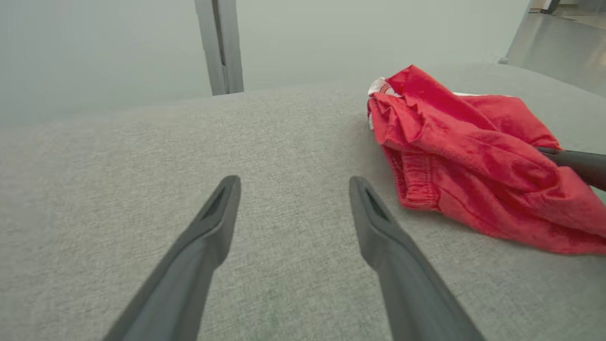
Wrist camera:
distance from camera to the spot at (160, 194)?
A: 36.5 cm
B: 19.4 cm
B

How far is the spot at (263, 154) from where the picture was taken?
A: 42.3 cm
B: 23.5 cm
B

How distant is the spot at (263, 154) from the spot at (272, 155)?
0.8 cm

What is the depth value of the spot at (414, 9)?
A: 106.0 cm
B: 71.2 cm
B

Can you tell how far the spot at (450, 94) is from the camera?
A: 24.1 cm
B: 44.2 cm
A

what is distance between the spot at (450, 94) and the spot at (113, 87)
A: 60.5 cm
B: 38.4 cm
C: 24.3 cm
A

